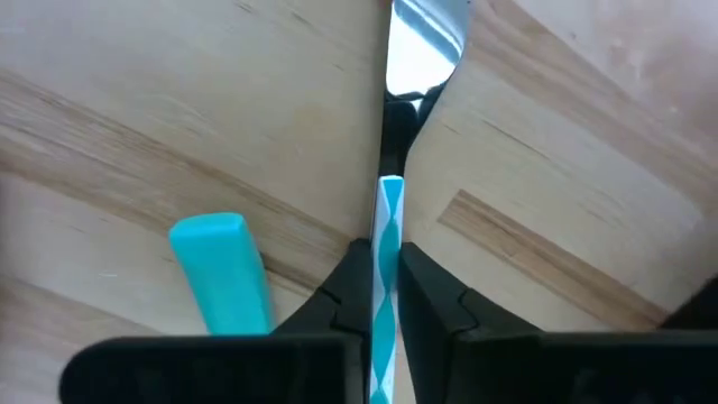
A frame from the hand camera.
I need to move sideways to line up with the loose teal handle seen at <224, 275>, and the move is 4.4 cm to the left.
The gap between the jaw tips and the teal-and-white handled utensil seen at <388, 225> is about 1.9 cm.
